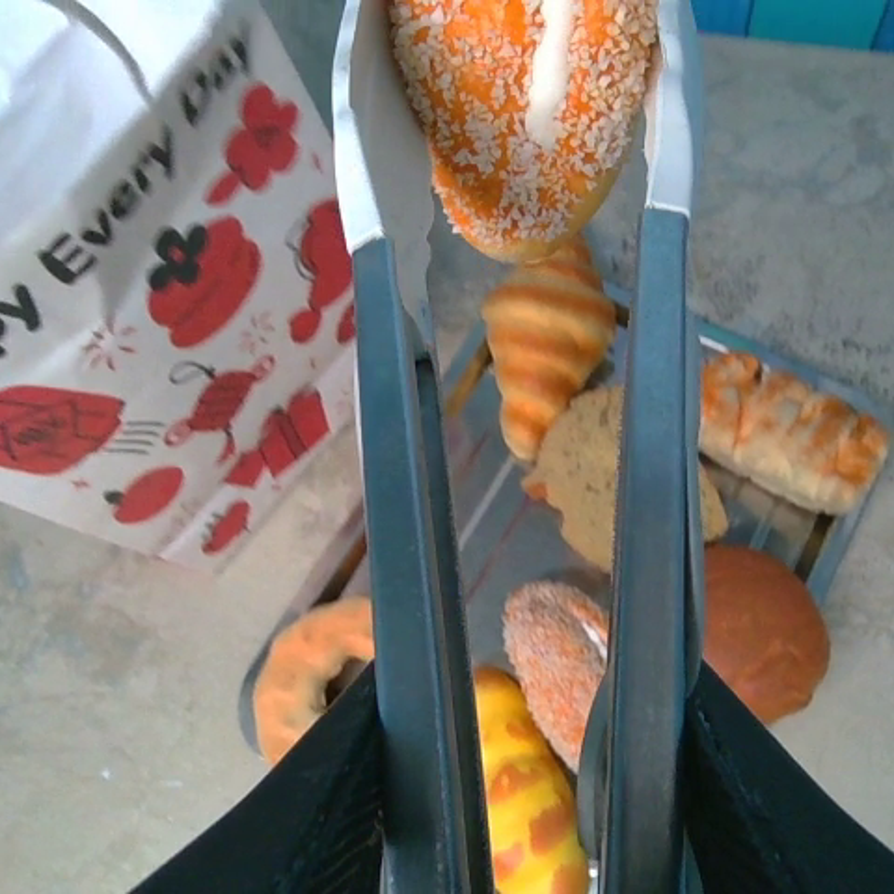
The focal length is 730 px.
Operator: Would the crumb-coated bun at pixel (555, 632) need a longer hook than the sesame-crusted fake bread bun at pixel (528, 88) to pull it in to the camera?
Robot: yes
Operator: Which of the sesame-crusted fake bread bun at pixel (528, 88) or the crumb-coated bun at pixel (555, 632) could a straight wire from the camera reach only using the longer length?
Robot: the crumb-coated bun
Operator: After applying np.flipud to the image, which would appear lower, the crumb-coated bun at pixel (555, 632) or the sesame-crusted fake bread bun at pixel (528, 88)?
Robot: the sesame-crusted fake bread bun
